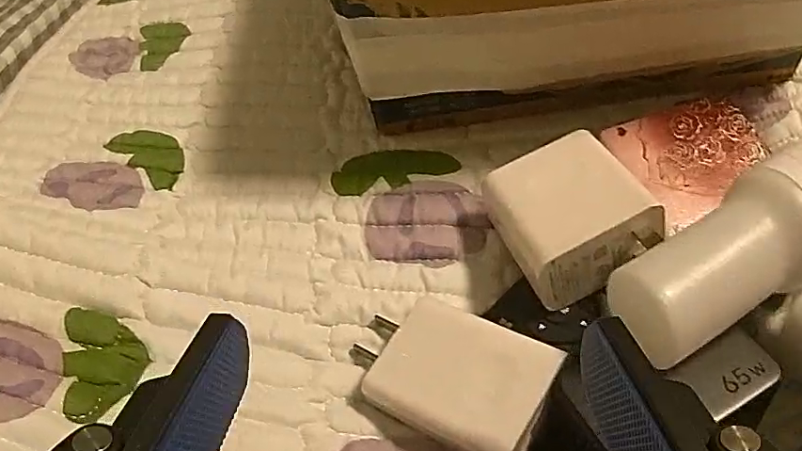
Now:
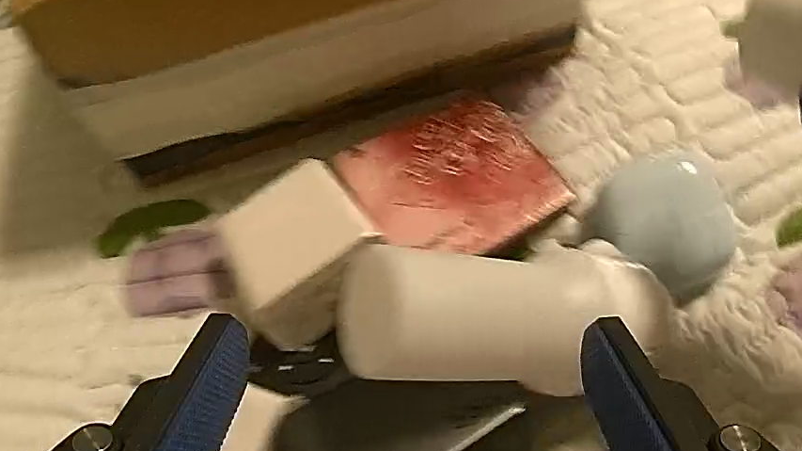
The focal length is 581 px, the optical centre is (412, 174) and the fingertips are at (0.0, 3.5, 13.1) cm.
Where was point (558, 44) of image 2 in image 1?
[786, 65]
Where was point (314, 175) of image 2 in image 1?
[589, 145]
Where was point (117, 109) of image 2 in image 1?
[396, 46]
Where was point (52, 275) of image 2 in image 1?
[276, 202]
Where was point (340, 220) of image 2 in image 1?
[625, 189]
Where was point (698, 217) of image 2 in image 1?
out of view
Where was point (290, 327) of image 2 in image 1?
[559, 286]
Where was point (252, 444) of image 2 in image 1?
[532, 396]
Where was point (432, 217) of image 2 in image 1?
[691, 201]
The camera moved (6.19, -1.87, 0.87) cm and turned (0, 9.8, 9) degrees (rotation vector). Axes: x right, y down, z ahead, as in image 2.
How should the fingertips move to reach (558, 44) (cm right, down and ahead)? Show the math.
Same point in image 1: (786, 65)
Lens distortion: too large to triangulate
Depth ≈ 25.1 cm
Right of the camera ≈ 6.6 cm
Down from the camera ≈ -5.8 cm
From the fingertips = (right, down, depth) − fingertips = (6.6, -5.8, 25.1) − (0.0, 3.5, 13.1) = (6.6, -9.3, 12.0) cm
If I closed now, would that point be between the fingertips? no
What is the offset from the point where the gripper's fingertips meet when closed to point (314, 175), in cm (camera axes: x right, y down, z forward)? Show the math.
Same point in image 1: (589, 145)
Lens distortion: small
With the camera's turn undone = (589, 145) rotated by (0, -9.8, -9) degrees = (479, 127)
Shift in x = 479 − 314 = 165 px
Pixels from centre = 479 − 412 = 67 px
Depth = (focal length × move right − pixels from centre × move ahead) / shift = (581 × 6.19 − 67 × 0.87) / 165 = (3596.39 − 58.29) / 165 = 3538.1 / 165 = 21.4 cm
Right of the camera = (x − centre x) × depth / focal length = (314 − 412) × 21.4 / 581 = -3.6 cm
Down from the camera = (y − centre y) × depth / focal length = (175 − 174) × 21.4 / 581 = 0.0 cm
From the fingertips = (right, down, depth) − fingertips = (-3.6, 0.0, 21.4) − (0.0, 3.5, 13.1) = (-3.6, -3.5, 8.3) cm
If I closed now, would that point be between the fingertips? no
